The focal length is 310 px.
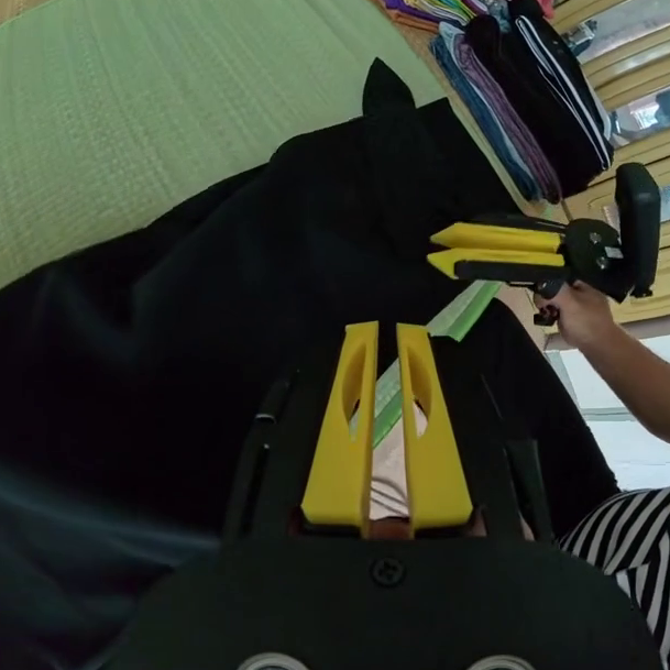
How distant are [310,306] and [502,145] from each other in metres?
0.61

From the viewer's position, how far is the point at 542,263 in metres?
0.22

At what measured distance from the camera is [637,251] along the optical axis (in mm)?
166

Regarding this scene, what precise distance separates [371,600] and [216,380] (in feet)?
0.70

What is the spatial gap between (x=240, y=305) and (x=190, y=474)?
137 mm

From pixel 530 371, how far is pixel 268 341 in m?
0.38

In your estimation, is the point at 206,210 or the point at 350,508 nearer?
the point at 350,508

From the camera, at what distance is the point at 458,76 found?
49.6 cm

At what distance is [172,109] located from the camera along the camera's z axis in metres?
0.25

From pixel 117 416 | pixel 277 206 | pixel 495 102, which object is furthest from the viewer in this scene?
pixel 495 102

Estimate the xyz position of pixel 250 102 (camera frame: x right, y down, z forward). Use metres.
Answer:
(-0.110, -0.268, 0.300)

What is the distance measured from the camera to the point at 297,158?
0.29 meters

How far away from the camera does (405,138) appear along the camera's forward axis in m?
0.39

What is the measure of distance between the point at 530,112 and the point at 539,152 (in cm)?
8.9

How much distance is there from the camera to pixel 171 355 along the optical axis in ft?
0.71

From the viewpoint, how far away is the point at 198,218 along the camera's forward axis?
0.24 meters

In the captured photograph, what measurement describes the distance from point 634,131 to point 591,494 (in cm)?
147.5

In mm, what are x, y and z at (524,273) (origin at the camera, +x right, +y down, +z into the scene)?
(154, -52, 220)

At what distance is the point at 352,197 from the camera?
324 millimetres

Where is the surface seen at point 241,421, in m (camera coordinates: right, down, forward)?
(-0.075, 0.067, 0.235)

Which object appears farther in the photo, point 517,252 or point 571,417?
point 571,417

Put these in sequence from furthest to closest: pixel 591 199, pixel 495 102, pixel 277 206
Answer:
pixel 591 199 > pixel 495 102 > pixel 277 206

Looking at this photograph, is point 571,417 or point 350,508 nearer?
point 350,508
